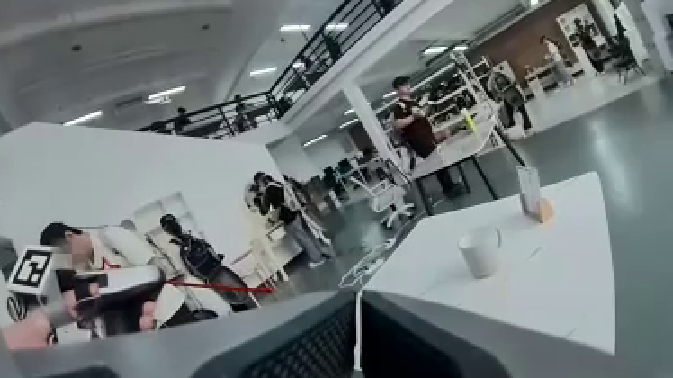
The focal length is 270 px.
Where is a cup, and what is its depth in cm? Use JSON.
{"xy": [481, 247], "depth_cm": 56.9}
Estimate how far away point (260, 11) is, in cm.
647.0
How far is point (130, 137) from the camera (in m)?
3.10
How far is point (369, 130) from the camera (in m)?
5.28
